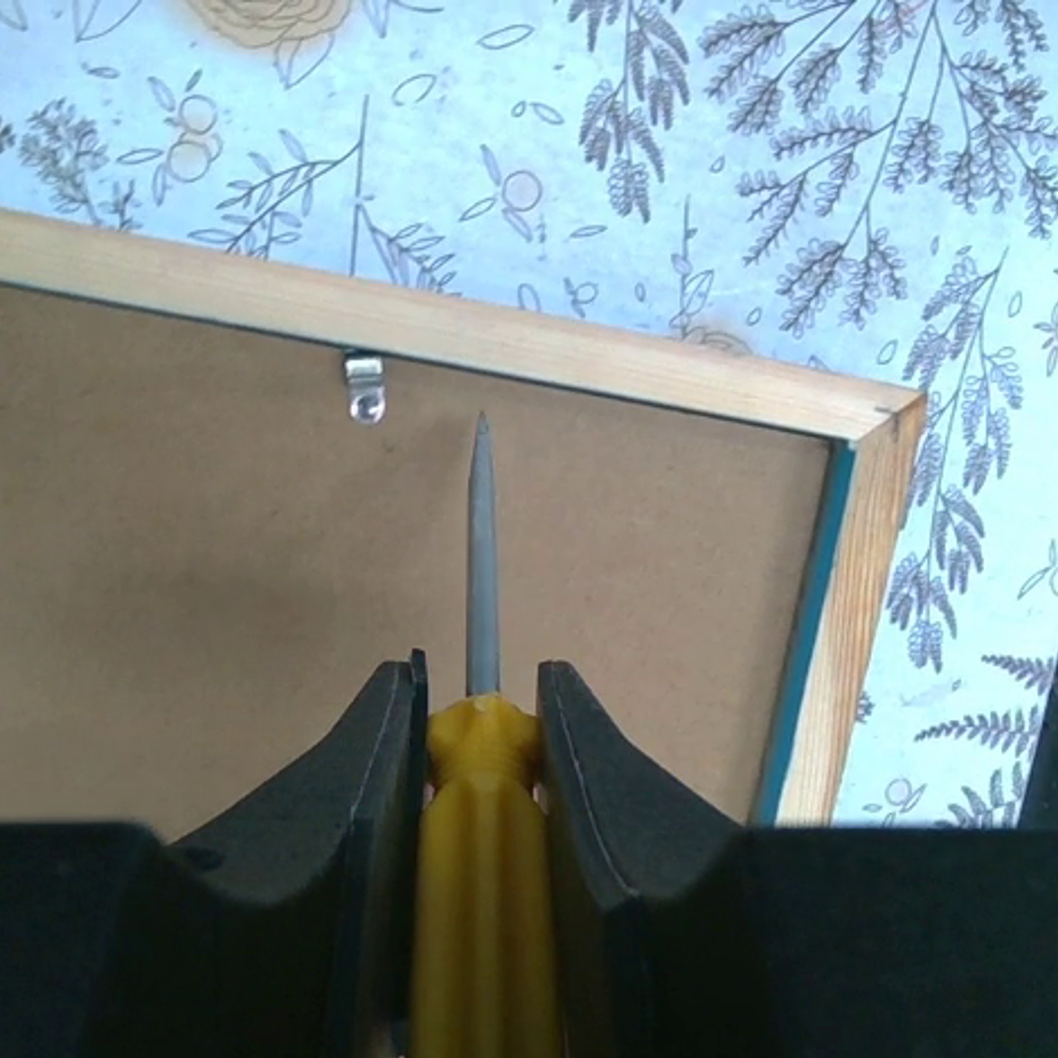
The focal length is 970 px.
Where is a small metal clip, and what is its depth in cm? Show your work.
Location: (359, 361)
Edges: (362, 351), (366, 423)
Apparent size = sqrt((366 - 362)^2 + (423 - 351)^2) = 72 px
Physical size ≈ 1.6 cm
Depth = focal length * physical size / apparent size = 970 * 1.6 / 72 = 21.6 cm
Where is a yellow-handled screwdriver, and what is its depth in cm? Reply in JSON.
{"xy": [485, 1011], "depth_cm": 8.8}
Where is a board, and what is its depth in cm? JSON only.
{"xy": [7, 575], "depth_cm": 21.8}
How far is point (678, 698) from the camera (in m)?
0.243
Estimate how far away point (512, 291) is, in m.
0.233
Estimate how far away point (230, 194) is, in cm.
22.2
